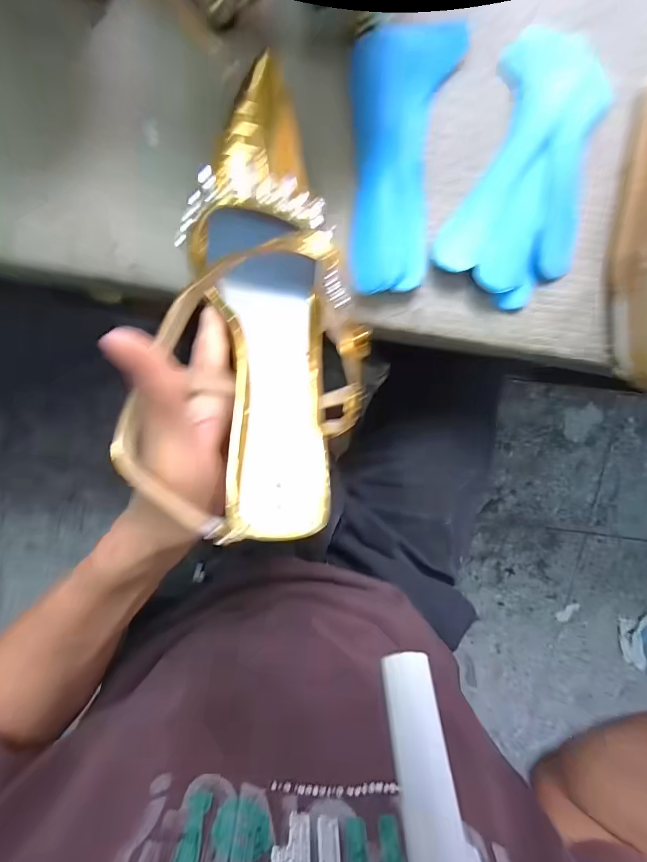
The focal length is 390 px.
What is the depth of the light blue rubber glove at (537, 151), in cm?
26.4
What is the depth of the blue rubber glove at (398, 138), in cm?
25.6
